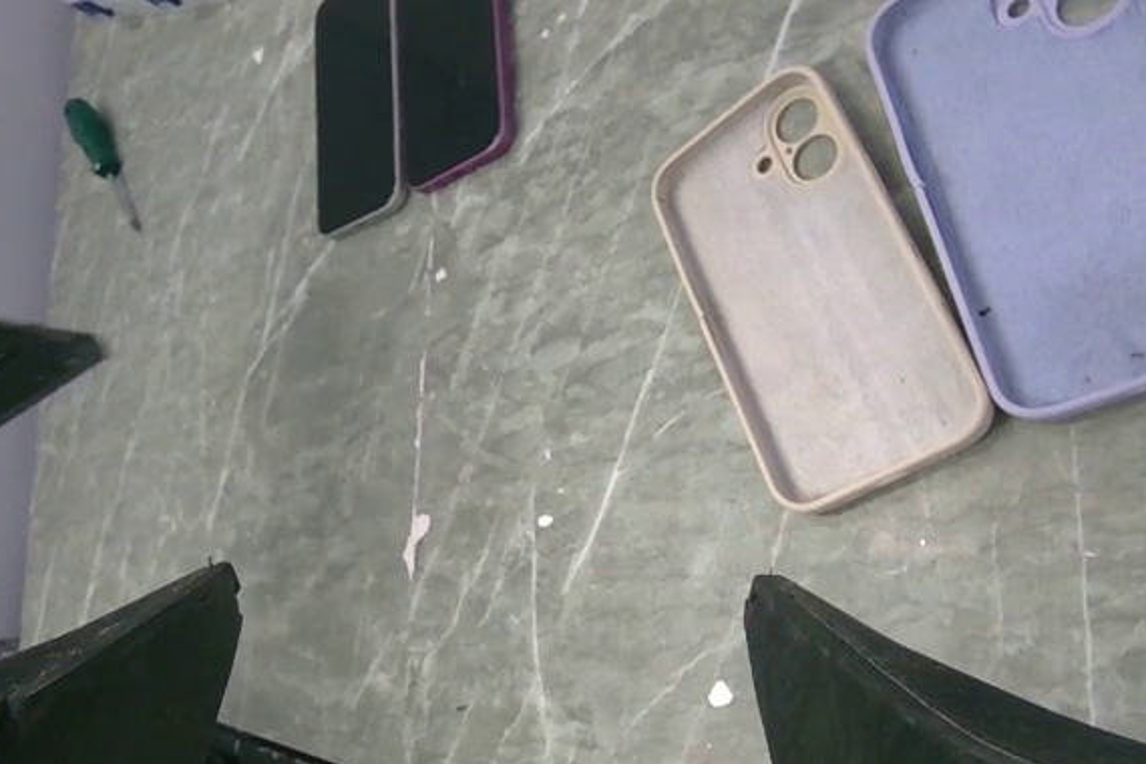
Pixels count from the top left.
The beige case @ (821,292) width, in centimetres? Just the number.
7.7

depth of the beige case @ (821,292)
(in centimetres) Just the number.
30.4

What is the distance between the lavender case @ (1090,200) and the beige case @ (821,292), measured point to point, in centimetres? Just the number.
8.2

